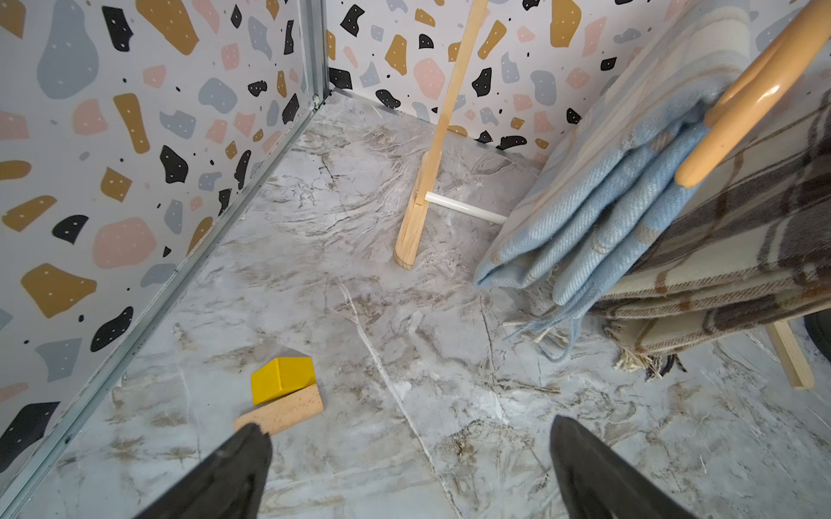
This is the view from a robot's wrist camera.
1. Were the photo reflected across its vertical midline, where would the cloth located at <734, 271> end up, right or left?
Left.
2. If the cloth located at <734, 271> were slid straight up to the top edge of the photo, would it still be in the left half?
No.
